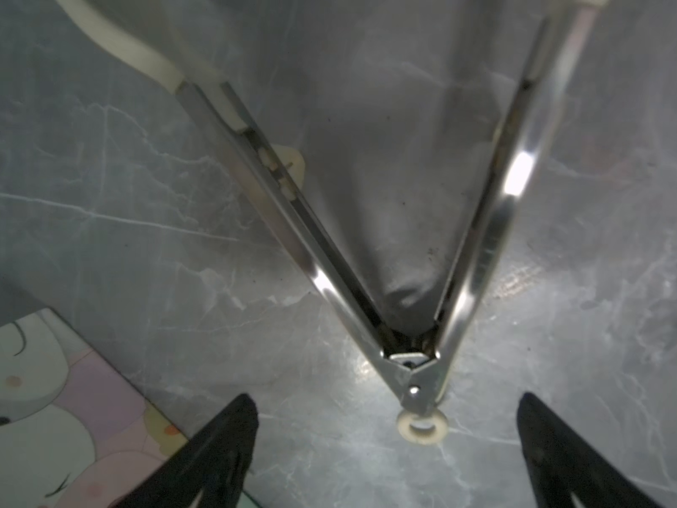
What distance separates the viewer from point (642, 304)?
0.323ft

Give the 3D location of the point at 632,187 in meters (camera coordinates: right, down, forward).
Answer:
(0.108, -0.023, 0.088)

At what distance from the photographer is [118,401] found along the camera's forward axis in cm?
18.2

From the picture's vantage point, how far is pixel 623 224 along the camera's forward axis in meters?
0.092

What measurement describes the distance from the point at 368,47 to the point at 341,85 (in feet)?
0.051

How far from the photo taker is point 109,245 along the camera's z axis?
16.0 cm

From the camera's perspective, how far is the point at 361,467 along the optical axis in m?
0.164

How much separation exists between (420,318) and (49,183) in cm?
18.4

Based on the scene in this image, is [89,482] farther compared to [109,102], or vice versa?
[89,482]

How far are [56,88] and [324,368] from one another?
6.50 inches

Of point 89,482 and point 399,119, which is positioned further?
point 89,482

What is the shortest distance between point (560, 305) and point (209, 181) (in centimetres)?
15.9

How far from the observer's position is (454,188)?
106 millimetres

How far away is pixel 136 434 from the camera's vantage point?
179mm

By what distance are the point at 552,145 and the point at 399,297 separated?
0.082 metres

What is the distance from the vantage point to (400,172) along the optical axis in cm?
11.0

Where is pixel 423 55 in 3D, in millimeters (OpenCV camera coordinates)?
(30, -66, 96)

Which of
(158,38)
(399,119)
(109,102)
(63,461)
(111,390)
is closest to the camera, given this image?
(158,38)

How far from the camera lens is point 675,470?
11.5 centimetres

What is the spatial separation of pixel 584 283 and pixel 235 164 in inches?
5.30

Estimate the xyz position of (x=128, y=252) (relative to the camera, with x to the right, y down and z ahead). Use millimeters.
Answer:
(-101, -1, 158)

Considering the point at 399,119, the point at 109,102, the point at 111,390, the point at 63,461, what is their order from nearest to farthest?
the point at 399,119
the point at 109,102
the point at 63,461
the point at 111,390

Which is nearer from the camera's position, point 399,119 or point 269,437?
point 399,119
